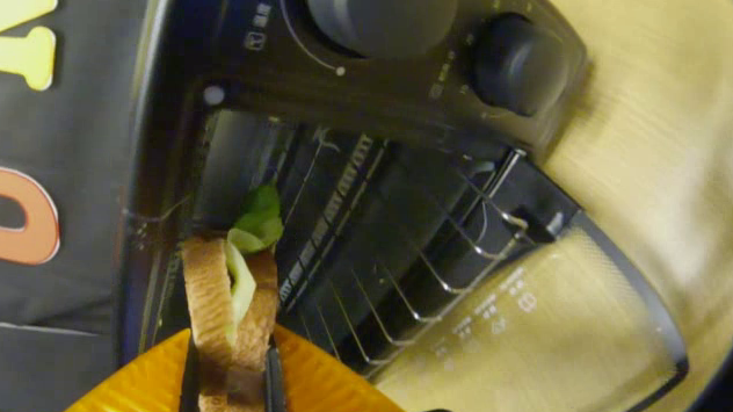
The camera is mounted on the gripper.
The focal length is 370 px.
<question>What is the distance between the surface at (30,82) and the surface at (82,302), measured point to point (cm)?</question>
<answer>Roughly 55.3 centimeters.</answer>
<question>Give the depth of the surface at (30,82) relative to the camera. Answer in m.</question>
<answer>0.366 meters, roughly.</answer>
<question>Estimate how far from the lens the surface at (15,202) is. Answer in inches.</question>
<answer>Its depth is about 17.6 inches.</answer>
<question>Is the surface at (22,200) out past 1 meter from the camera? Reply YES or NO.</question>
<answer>NO</answer>
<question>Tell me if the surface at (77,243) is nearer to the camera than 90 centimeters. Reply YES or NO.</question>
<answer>YES</answer>
